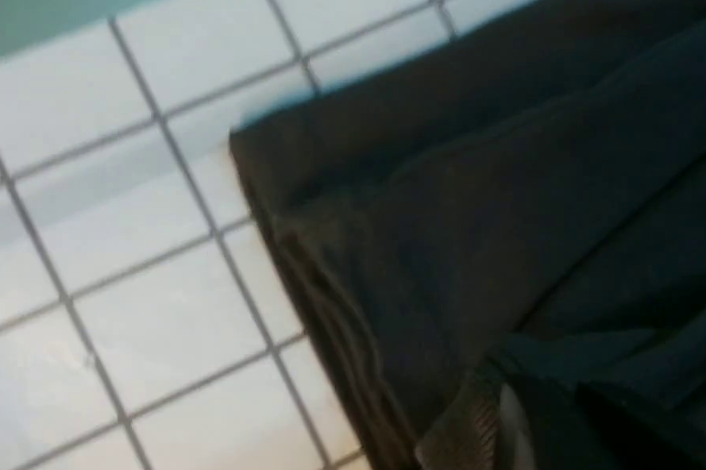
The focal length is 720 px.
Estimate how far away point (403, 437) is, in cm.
21.1
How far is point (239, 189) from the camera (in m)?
0.214
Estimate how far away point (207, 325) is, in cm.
21.0
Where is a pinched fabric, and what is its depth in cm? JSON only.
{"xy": [542, 209], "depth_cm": 22.1}
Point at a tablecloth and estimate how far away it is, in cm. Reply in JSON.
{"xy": [445, 191], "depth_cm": 21.6}
